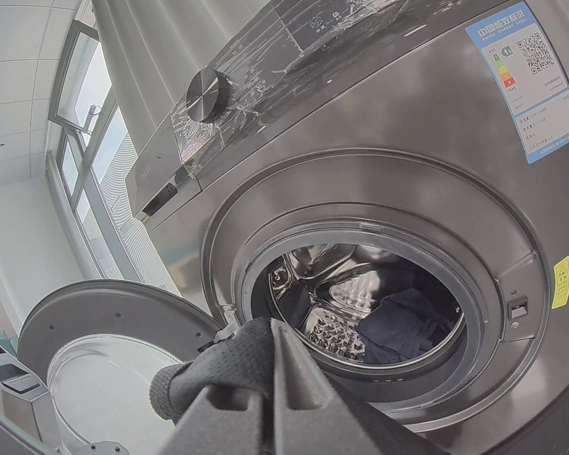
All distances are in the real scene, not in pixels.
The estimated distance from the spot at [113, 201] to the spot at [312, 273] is 236.5 centimetres.
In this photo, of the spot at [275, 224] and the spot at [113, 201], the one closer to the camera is the spot at [275, 224].
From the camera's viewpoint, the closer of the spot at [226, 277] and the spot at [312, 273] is the spot at [226, 277].
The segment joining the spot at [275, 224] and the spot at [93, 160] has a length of 282.5 centimetres.
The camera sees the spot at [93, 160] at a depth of 195.6 centimetres.
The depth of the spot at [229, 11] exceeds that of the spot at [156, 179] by 29.9 centimetres.
